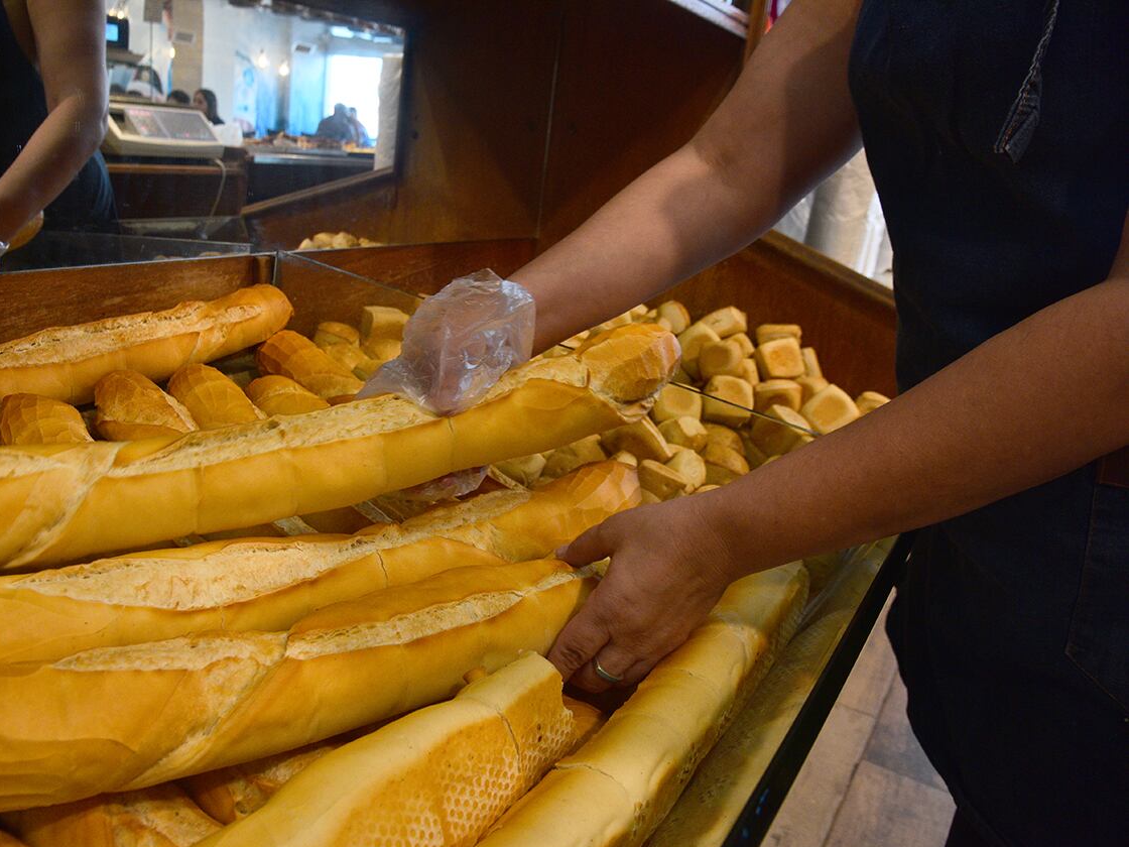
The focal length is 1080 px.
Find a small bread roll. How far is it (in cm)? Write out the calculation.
Position in the image: (137, 409)
Edges: (94, 394), (195, 427)
Size in the image = √((195 − 94)² + (427 − 394)²) = 106 px
Physical size ≈ 9.0 cm
Depth = focal length × physical size / size in the image = 1080 × 9.0 / 106 = 91.7 cm
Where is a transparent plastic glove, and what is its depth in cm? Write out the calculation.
Position in the image: (460, 344)
Edges: (357, 396), (526, 291)
Size in the image = √((526 − 357)² + (396 − 291)²) = 199 px
Physical size ≈ 15.7 cm
Depth = focal length × physical size / size in the image = 1080 × 15.7 / 199 = 85.2 cm
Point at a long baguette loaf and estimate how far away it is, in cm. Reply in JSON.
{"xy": [216, 691], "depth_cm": 59.2}
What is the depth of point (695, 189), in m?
0.924
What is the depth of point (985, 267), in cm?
70.6
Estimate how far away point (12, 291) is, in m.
0.981
